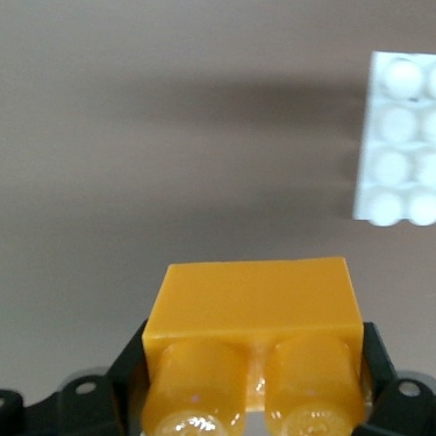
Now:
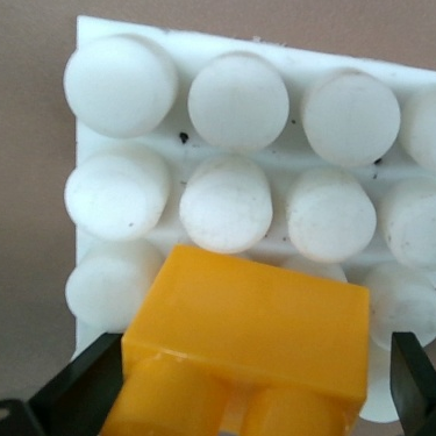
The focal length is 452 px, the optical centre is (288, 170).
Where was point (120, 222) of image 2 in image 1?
[402, 137]
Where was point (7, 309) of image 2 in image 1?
[326, 193]
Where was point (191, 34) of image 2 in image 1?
[420, 56]
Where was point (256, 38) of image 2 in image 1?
out of view
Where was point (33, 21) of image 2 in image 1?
[353, 57]
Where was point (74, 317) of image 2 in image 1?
[355, 194]
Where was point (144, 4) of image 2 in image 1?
[398, 45]
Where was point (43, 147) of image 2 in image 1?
[351, 112]
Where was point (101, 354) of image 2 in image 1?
on the gripper
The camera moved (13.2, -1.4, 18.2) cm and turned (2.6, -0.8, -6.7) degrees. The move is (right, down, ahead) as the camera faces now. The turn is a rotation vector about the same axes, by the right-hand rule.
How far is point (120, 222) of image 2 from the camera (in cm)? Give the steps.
Match in image 1: (402, 137)
Lens distortion: small
Without the rotation = (402, 137) rotated by (-2.6, 0.8, 6.7) degrees = (410, 171)
Parallax in x = 410 - 120 = 290 px
Pixels from centre = 410 - 288 = 122 px
Depth = (focal length * move right - pixels from centre * move ahead) / parallax = (452 * 13.2 - 122 * 18.2) / 290 = (5966.4 - 2220.4) / 290 = 3746 / 290 = 12.9 cm
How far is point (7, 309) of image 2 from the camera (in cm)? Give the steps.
Match in image 1: (326, 193)
Lens distortion: small
Without the rotation = (326, 193) rotated by (-2.6, 0.8, 6.7) degrees = (328, 218)
Parallax in x = 328 - 7 = 321 px
Pixels from centre = 328 - 288 = 40 px
Depth = (focal length * move right - pixels from centre * move ahead) / parallax = (452 * 13.2 - 40 * 18.2) / 321 = (5966.4 - 728) / 321 = 5238.4 / 321 = 16.3 cm
